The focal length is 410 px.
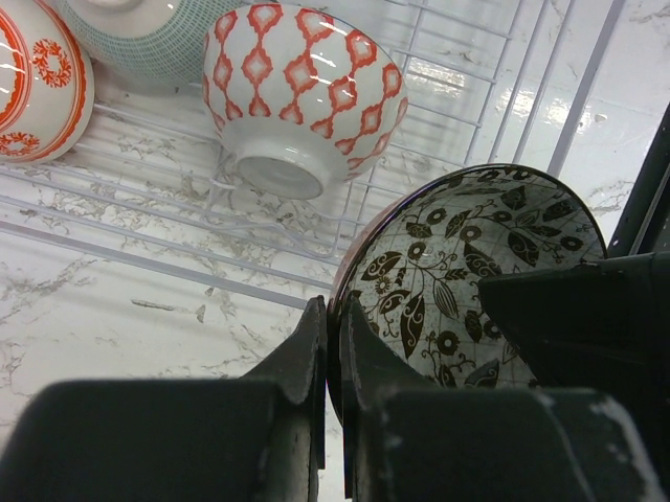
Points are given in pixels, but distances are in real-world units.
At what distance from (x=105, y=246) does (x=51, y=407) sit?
0.333m

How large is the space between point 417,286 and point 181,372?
0.253 m

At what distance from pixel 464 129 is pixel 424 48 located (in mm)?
65

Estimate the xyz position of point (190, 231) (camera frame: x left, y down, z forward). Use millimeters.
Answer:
(119, -16, 322)

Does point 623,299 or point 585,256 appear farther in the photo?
point 585,256

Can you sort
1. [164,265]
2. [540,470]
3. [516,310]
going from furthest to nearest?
[164,265], [516,310], [540,470]

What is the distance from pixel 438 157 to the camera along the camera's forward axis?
1.023 feet

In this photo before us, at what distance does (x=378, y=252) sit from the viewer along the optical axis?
169 mm

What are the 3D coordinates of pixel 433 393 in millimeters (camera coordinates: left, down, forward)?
(-8, 12, 34)

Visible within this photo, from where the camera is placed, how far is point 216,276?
331 millimetres

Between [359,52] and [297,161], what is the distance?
0.187 feet

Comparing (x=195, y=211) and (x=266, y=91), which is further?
(x=195, y=211)

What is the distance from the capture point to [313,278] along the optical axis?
1.094 feet

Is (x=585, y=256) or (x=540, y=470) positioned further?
(x=585, y=256)

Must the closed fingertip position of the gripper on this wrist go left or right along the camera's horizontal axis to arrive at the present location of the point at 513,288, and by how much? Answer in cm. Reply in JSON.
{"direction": "right", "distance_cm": 6.5}

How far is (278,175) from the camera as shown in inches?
8.42

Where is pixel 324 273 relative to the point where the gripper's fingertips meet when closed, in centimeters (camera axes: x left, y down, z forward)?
(1.2, -0.1, 18.3)

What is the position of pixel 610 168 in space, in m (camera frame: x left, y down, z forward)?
(-0.211, -0.065, 0.317)

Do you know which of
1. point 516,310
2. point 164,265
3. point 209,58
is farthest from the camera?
point 164,265

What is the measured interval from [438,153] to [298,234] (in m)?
0.124

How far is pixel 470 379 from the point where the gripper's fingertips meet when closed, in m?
0.083

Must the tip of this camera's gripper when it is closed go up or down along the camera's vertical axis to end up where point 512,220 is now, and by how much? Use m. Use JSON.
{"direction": "up", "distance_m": 0.032}

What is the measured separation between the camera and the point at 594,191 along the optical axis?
32.1 centimetres

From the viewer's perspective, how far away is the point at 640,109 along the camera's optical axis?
30.7cm

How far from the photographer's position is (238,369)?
0.352m

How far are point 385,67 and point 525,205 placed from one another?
0.094 metres

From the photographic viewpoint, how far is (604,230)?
330 millimetres
